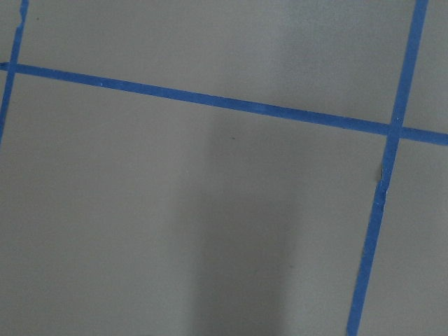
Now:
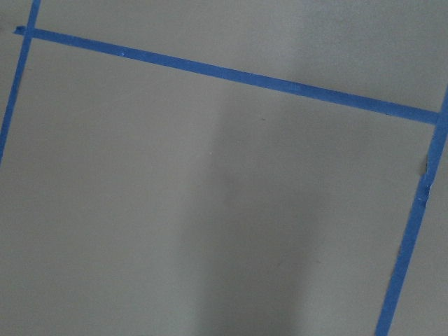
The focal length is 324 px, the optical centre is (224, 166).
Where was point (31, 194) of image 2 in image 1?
[22, 220]
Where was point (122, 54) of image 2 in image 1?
[101, 85]
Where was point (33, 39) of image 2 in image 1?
[16, 74]
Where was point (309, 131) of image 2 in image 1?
[275, 147]
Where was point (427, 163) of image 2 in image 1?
[382, 170]
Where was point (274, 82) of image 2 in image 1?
[241, 103]
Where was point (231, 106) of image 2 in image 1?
[203, 128]
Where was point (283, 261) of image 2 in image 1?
[260, 268]
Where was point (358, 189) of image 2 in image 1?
[322, 197]
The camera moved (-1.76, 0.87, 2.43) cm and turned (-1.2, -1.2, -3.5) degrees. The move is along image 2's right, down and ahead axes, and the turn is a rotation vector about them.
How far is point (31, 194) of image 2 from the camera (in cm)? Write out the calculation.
Same point in image 1: (22, 220)
Lens distortion: small
Corrected for the turn = (22, 220) rotated by (1.2, 1.2, 3.5) degrees = (29, 200)
Shift in y = 200 − 194 = 6 px, too small to triangulate
Estimated depth ≈ 33.6 cm
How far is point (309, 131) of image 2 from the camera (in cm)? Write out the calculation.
Same point in image 1: (275, 147)
Lens distortion: small
Corrected for the turn = (275, 147) rotated by (1.2, 1.2, 3.5) degrees = (283, 143)
Shift in x = 283 − 309 = -26 px
Pixels from centre = 283 − 224 = 59 px
Depth = (focal length × move right − pixels from centre × move ahead) ÷ shift = (324 × (-1.76) − 59 × 2.43) ÷ (-26) = (-570.24 − 143.37) ÷ (-26) = -713.61 ÷ (-26) = 27.4 cm
